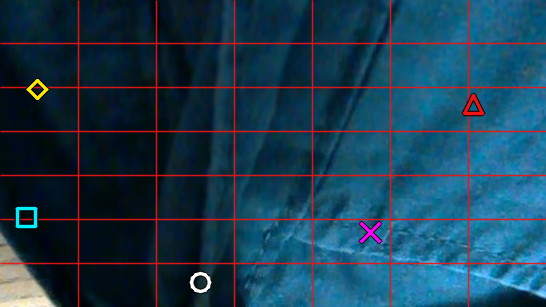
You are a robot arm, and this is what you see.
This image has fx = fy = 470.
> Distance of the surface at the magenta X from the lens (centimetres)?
10.0cm.
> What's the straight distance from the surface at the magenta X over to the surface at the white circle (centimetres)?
3.7cm.
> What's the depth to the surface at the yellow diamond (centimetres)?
7.2cm.
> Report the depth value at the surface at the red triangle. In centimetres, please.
9.6cm.
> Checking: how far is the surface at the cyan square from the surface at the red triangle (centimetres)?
8.7cm.
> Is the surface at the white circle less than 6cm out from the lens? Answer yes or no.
No.
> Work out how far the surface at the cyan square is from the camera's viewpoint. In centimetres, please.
7.9cm.
